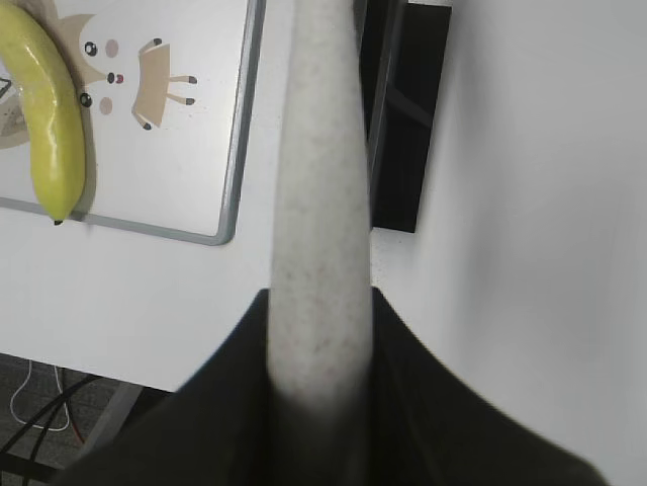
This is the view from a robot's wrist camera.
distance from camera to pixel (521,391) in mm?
361 mm.

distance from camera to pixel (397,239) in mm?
361 mm.

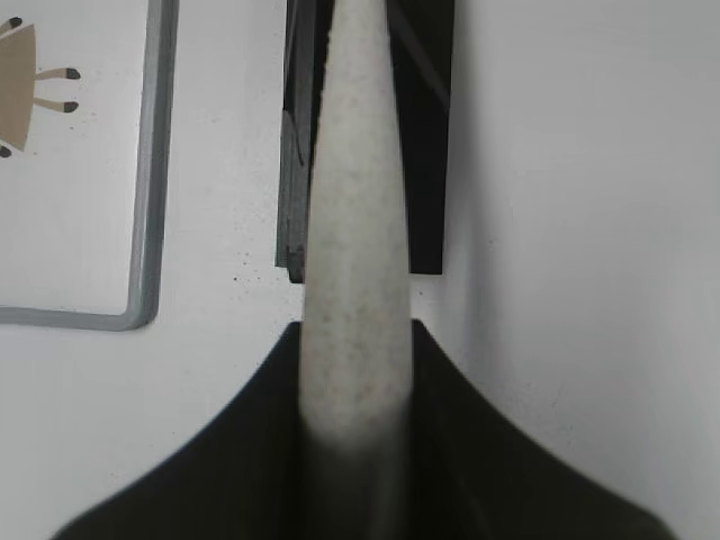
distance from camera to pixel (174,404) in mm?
264 mm.

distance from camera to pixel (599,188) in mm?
253 mm.

